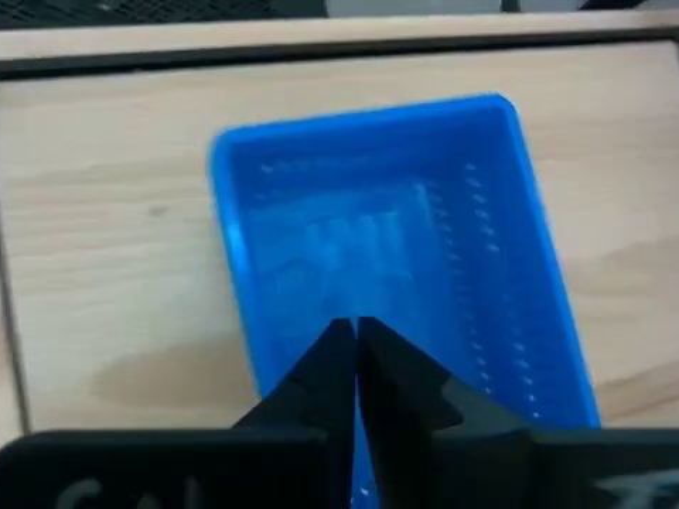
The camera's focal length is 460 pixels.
The camera sees point <211, 357> at a depth of 0.21 metres.
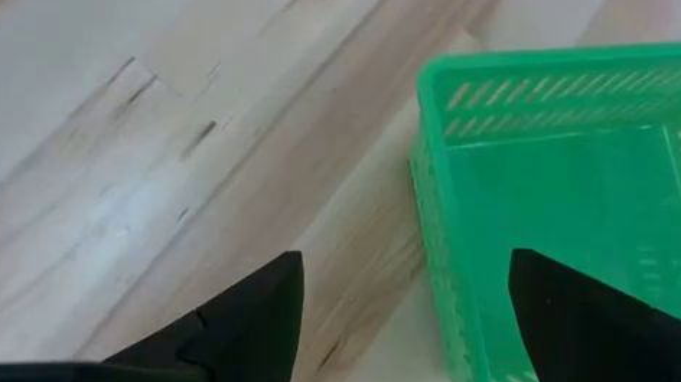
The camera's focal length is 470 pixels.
The camera sees point <559, 206> at a depth of 0.19 metres.
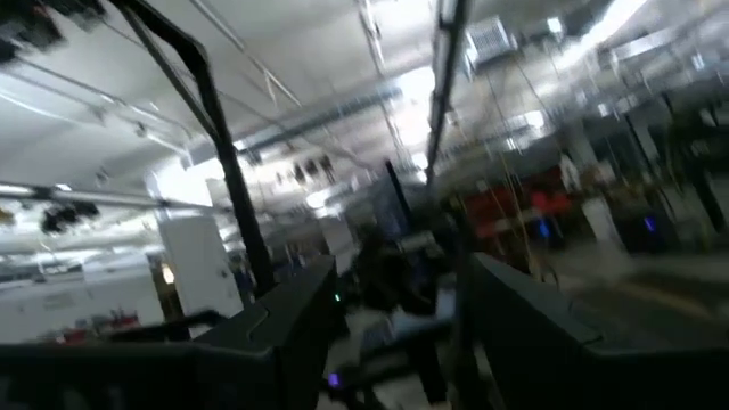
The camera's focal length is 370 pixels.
The camera sees point <319, 166> at a depth of 5.62 metres.
